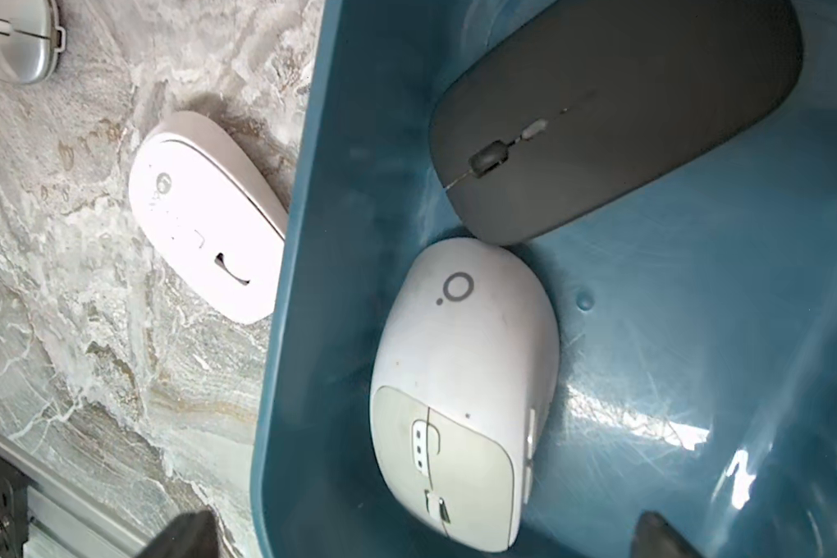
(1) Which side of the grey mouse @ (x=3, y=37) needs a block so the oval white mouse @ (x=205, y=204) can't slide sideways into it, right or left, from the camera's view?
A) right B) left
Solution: A
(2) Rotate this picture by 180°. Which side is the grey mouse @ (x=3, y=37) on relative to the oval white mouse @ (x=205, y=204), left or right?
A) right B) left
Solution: A
